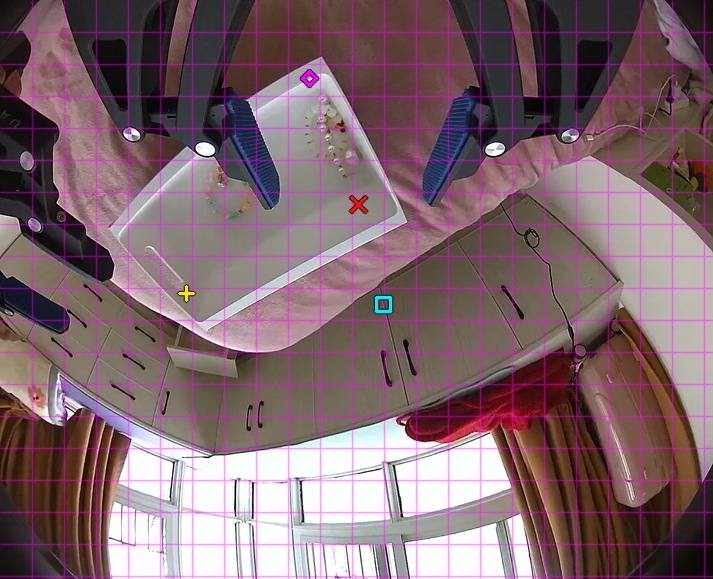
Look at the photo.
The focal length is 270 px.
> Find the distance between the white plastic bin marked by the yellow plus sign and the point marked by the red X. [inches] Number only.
9.9
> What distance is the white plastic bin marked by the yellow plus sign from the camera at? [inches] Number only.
12.4
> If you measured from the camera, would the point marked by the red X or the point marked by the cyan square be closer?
point marked by the red X
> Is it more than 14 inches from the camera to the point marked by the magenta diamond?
nope
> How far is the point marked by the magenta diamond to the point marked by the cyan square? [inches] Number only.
34.9
